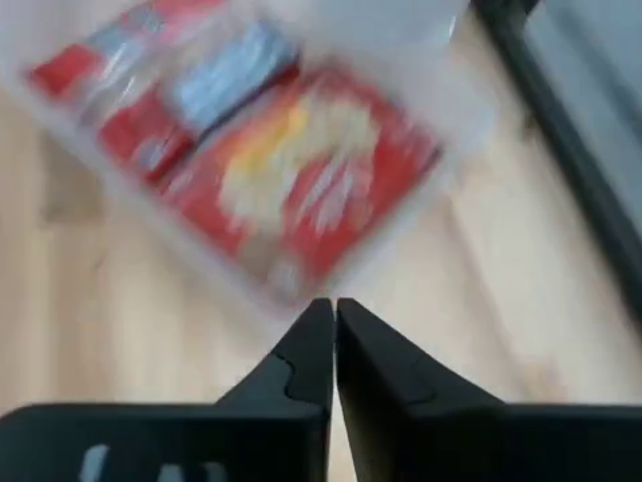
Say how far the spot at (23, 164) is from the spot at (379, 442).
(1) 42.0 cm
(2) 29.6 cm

(2)

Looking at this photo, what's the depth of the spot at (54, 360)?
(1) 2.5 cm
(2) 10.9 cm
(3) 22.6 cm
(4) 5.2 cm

(3)

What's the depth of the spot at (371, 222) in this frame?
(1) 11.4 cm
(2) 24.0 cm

(2)

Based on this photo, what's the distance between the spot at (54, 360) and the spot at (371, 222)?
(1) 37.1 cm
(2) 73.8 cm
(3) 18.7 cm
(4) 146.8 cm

(3)

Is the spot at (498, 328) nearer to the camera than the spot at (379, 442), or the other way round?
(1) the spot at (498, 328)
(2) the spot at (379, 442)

(2)

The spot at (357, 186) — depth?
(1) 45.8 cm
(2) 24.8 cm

(2)

